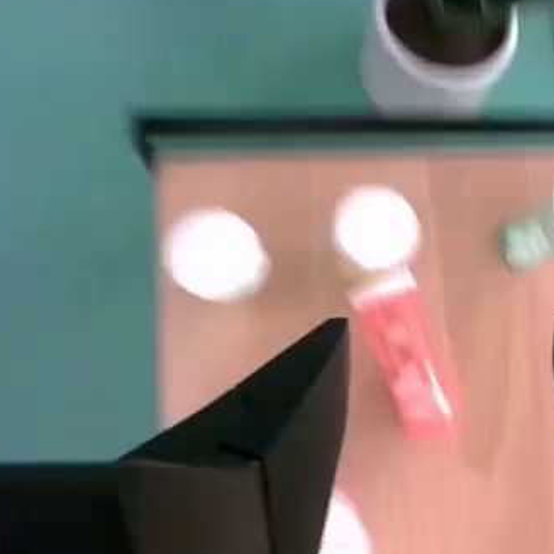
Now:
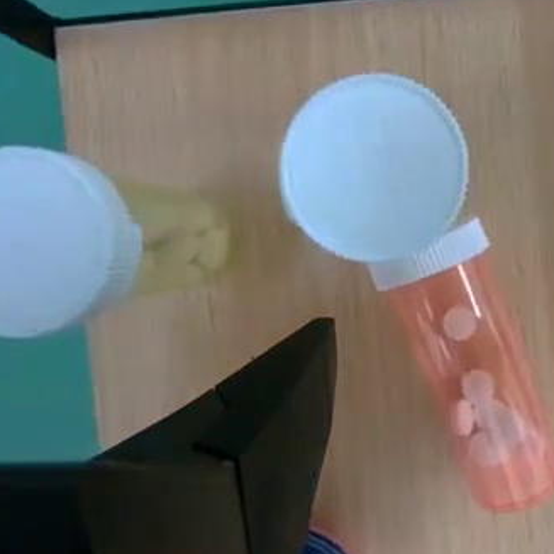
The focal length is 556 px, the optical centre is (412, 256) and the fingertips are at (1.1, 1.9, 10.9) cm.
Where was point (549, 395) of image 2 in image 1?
[449, 378]
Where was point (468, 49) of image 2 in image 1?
[402, 184]
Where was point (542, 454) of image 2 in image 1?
[449, 407]
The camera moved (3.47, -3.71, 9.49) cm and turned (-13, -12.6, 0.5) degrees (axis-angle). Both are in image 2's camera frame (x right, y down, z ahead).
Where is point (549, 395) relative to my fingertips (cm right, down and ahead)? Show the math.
Match in image 1: (449, 378)
Lens distortion: small
Without the rotation = (449, 378) rotated by (13, 12.6, -0.5) degrees = (574, 251)
Parallax in y = 251 − 395 = -144 px
Pixels from centre = 251 − 256 = -5 px
Depth = (focal length × move down − pixels from centre × move ahead) ÷ parallax = (556 × (-3.71) − (-5) × 9.49) ÷ (-144) = (-2062.76 − (-47.45)) ÷ (-144) = -2015.31 ÷ (-144) = 14.0 cm
Right of the camera = (x − centre x) × depth ÷ focal length = (549 − 412) × 14.0 ÷ 556 = 3.4 cm
Down from the camera = (y − centre y) × depth ÷ focal length = (395 − 256) × 14.0 ÷ 556 = 3.5 cm
From the fingertips = (right, down, depth) − fingertips = (3.4, 3.5, 14.0) − (1.1, 1.9, 10.9) = (2.3, 1.6, 3.1) cm
Between the fingers? no
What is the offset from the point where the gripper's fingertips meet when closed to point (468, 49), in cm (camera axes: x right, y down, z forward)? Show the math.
Match in image 1: (402, 184)
Lens distortion: small
Without the rotation = (402, 184) rotated by (13, 12.6, -0.5) degrees = (528, 45)
Parallax in x = 528 − 468 = 60 px
Pixels from centre = 528 − 412 = 116 px
Depth = (focal length × move right − pixels from centre × move ahead) ÷ parallax = (556 × 3.47 − 116 × 9.49) ÷ 60 = (1929.32 − 1100.84) ÷ 60 = 828.48 ÷ 60 = 13.8 cm
Right of the camera = (x − centre x) × depth ÷ focal length = (468 − 412) × 13.8 ÷ 556 = 1.4 cm
Down from the camera = (y − centre y) × depth ÷ focal length = (49 − 256) × 13.8 ÷ 556 = -5.1 cm
From the fingertips = (right, down, depth) − fingertips = (1.4, -5.1, 13.8) − (1.1, 1.9, 10.9) = (0.3, -7.0, 2.9) cm
Between the fingers? no
